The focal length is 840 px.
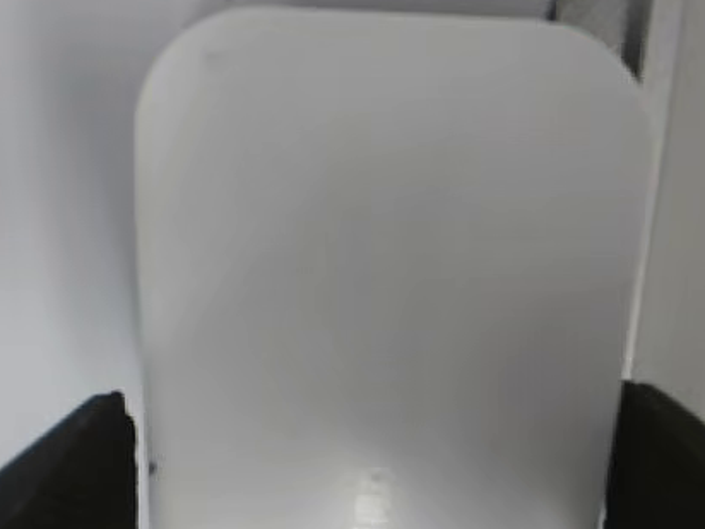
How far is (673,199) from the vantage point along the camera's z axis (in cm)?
14.1

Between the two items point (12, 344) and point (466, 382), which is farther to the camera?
point (12, 344)

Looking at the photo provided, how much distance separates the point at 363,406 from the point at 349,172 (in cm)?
3.1

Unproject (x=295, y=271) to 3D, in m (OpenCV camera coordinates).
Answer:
(-0.007, 0.001, 0.105)

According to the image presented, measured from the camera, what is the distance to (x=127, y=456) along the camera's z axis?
0.378 ft

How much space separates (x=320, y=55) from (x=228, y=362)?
0.131 feet

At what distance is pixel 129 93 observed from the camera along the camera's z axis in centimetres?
13.9

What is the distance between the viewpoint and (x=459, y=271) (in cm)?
10.5

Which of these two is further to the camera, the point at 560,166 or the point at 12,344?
the point at 12,344

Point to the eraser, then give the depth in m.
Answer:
(382, 320), 0.106 m

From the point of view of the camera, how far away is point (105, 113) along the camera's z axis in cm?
14.0

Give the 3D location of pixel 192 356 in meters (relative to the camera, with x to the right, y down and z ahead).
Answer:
(-0.020, 0.012, 0.108)

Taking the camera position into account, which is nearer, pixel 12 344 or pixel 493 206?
pixel 493 206

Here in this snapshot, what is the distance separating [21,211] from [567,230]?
0.095 m

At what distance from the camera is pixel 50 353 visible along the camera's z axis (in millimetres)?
157

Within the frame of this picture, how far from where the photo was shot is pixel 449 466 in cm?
11.2

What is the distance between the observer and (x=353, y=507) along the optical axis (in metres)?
0.114

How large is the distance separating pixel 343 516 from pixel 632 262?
0.168 feet
